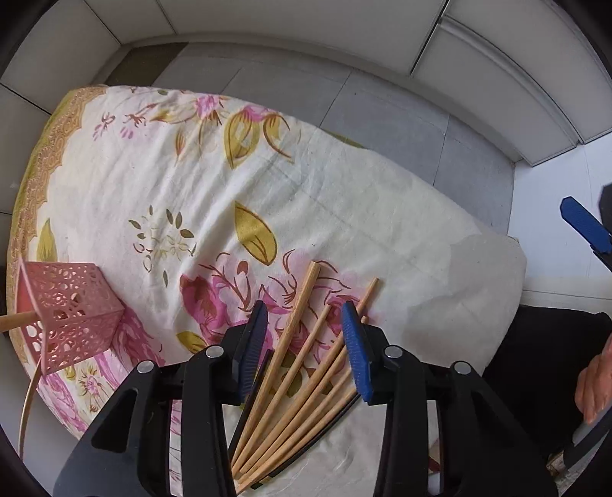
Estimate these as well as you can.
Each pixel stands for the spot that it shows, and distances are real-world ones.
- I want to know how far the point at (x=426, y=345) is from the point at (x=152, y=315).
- approx 23.0cm
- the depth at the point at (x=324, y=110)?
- The point at (x=324, y=110) sits about 49.3cm away.
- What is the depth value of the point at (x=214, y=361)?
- It's roughly 7.1cm from the lens.
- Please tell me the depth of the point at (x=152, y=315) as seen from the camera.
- The point at (x=152, y=315) sits about 16.8cm away.
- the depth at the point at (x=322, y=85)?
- That's 49.7cm.
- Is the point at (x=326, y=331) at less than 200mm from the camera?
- yes
